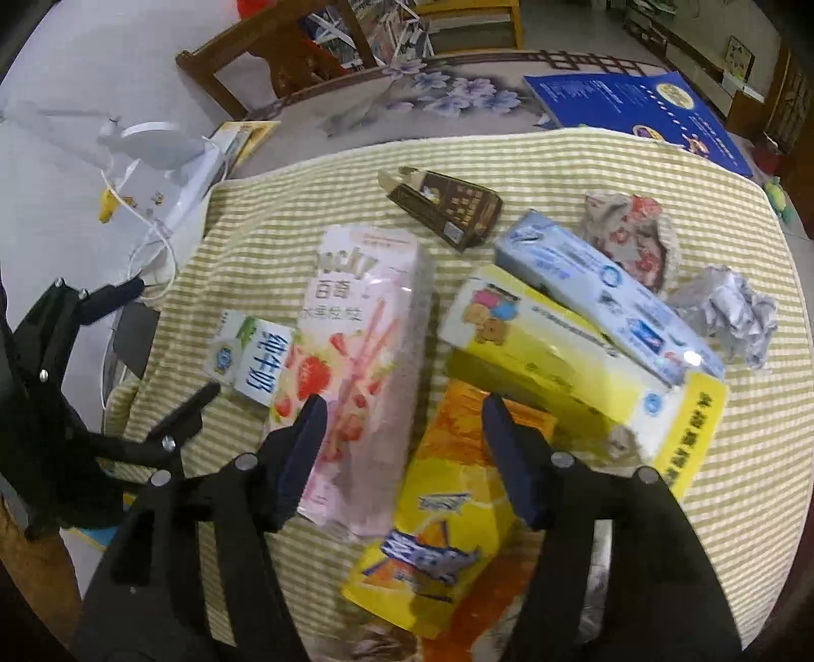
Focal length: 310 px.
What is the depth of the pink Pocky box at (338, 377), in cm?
15.7
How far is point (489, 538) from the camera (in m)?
0.11
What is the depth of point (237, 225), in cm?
29.7
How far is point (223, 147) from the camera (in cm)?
34.8
